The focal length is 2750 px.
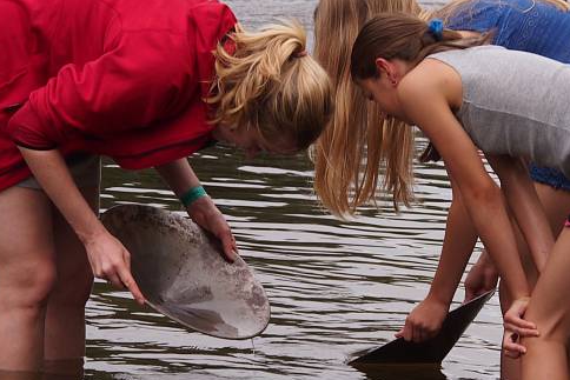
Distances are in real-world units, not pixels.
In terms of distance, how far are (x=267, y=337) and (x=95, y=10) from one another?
8.86 ft

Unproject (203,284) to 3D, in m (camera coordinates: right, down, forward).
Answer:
(-0.28, 0.32, 9.44)

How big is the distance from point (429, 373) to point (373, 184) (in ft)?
3.49

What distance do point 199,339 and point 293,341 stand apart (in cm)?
37

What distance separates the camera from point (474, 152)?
7894 mm

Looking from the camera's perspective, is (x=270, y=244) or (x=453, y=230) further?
(x=270, y=244)

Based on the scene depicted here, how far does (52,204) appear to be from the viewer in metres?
8.34

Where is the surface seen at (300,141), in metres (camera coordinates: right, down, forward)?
(0.05, -0.14, 7.82)

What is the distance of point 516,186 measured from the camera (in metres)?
8.32

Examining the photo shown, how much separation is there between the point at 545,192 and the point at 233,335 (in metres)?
1.14

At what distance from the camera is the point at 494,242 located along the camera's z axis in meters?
8.08

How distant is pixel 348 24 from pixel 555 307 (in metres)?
1.37

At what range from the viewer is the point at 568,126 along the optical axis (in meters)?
7.80

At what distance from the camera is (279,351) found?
9914 millimetres

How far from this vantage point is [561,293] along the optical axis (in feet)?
26.0

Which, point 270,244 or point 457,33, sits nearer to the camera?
point 457,33

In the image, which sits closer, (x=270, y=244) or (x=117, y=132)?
(x=117, y=132)

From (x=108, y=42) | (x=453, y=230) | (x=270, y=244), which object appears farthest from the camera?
(x=270, y=244)

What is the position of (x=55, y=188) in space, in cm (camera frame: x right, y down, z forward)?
(-64, 0, 774)

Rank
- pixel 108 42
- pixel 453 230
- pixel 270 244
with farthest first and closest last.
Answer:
pixel 270 244 → pixel 453 230 → pixel 108 42

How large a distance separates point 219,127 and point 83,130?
0.46m

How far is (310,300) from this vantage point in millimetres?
10965

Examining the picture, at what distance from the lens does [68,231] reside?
8719mm
